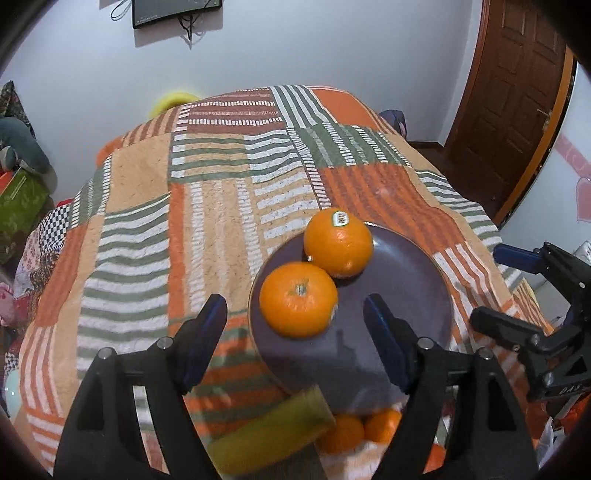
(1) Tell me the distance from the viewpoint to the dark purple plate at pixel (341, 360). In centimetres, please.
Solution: 17.1
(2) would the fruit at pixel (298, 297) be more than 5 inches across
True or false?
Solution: False.
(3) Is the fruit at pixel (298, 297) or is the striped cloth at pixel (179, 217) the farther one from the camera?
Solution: striped cloth
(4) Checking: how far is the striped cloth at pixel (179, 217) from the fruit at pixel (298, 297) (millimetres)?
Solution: 191
